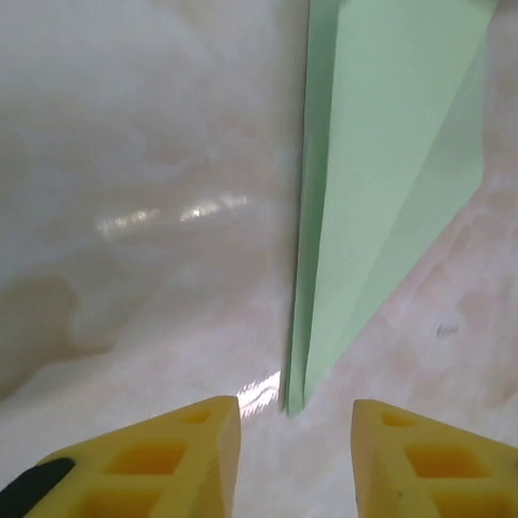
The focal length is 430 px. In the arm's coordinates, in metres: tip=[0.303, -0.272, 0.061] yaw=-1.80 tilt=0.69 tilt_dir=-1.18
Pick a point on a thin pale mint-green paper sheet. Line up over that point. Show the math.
Thin pale mint-green paper sheet: at (395, 67)
Spot straight below the gripper: (213, 362)
Error right in the image ≈ 0.073 m
Error up in the image ≈ 0.104 m
Image right, in the arm's axes = (cos(yaw), sin(yaw)) = (cos(-1.80), sin(-1.80)) = (-0.227, -0.974)
Image up, in the arm's axes = (-sin(yaw), cos(yaw)) = (0.974, -0.227)
Move = error right * image right + error up * image up = 0.073 * (-0.227, -0.974) + 0.104 * (0.974, -0.227) = (0.085, -0.095) m
New position = tip + move = (0.303, -0.272) + (0.085, -0.095) = (0.388, -0.367) m
Length of the move = sqrt(0.085^2 + (-0.095)^2) = 0.127 m
Lined up before moving (within 0.02 m)? 0.127 >= 0.02, so no
